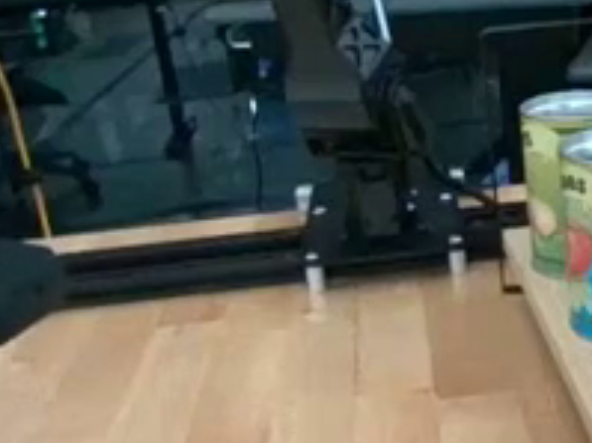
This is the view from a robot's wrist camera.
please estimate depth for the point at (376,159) Approx. 72.1 cm.
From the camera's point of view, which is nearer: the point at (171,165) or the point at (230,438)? The point at (230,438).
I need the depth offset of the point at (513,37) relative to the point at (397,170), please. Approx. 31.9 cm.
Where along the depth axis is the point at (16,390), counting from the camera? Approx. 64.2 cm.
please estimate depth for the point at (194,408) Approx. 58.1 cm.
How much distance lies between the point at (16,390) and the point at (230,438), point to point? Approx. 16.8 cm.
